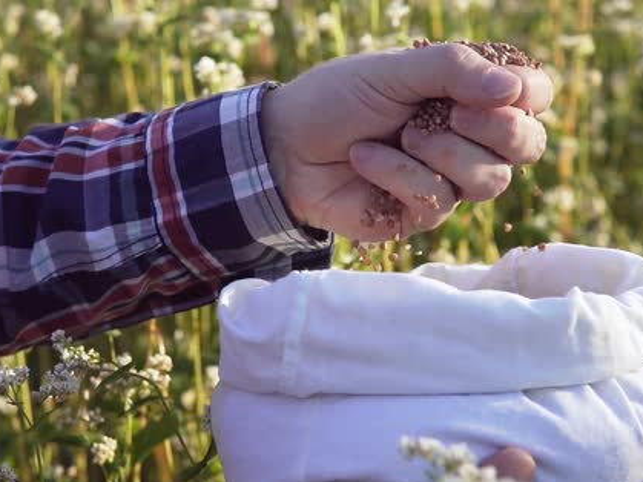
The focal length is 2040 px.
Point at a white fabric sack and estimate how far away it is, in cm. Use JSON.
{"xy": [445, 324], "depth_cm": 80.1}
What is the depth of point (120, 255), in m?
0.949
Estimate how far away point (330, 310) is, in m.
0.806
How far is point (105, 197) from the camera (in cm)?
95.6
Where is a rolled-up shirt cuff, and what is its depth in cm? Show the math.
Location: (221, 188)
Opposite edges: (186, 105), (255, 267)
Span in the image = √((255 − 186)² + (267 − 105)²) = 176 px
True span ≈ 8.1 cm
Distance from the camera = focal length × true span / span in the image = 2040 × 8.1 / 176 = 93.9 cm
